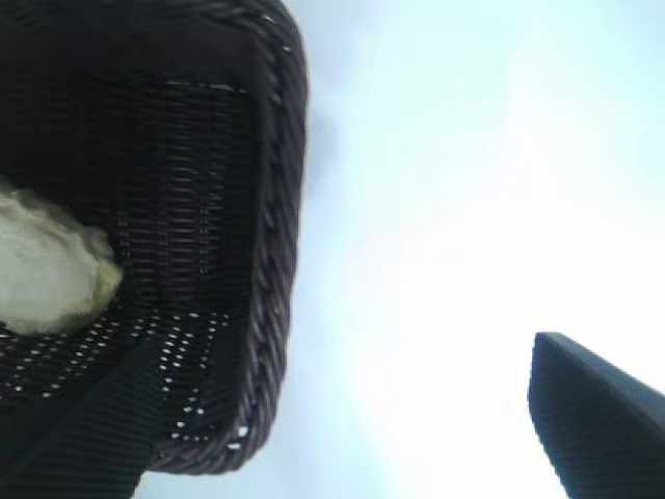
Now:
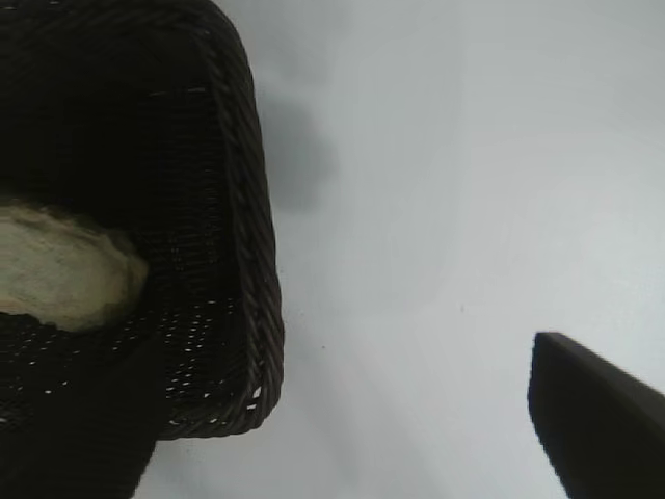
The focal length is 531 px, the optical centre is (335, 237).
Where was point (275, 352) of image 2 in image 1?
[273, 392]
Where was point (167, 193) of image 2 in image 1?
[167, 191]
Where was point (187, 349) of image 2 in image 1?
[162, 367]
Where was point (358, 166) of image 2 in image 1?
[377, 199]
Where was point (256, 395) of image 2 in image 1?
[241, 434]
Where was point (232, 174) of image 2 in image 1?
[265, 192]
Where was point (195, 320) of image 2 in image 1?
[173, 333]
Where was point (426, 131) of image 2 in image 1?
[453, 176]
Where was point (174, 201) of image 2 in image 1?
[172, 200]
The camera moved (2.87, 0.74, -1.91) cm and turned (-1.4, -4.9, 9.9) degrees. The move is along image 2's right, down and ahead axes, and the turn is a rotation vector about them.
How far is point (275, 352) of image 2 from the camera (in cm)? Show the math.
Same point in image 1: (273, 392)
Lens distortion: small
Without the rotation = (273, 392) rotated by (1.4, 4.9, -9.9) degrees = (345, 382)
Disparity in x = 345 - 275 = 70 px
Pixels from centre = 345 - 335 = 10 px
Depth = (focal length * move right - pixels from centre * move ahead) / disparity = (531 * 2.87 - 10 * (-1.91)) / 70 = (1523.97 - (-19.1)) / 70 = 1543.07 / 70 = 22.0 cm
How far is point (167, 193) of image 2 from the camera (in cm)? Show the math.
Same point in image 1: (167, 191)
Lens distortion: small
Without the rotation = (167, 191) rotated by (1.4, 4.9, -9.9) degrees = (209, 204)
Disparity in x = 209 - 167 = 42 px
Pixels from centre = 209 - 335 = -126 px
Depth = (focal length * move right - pixels from centre * move ahead) / disparity = (531 * 2.87 - (-126) * (-1.91)) / 42 = (1523.97 - 240.66) / 42 = 1283.31 / 42 = 30.6 cm
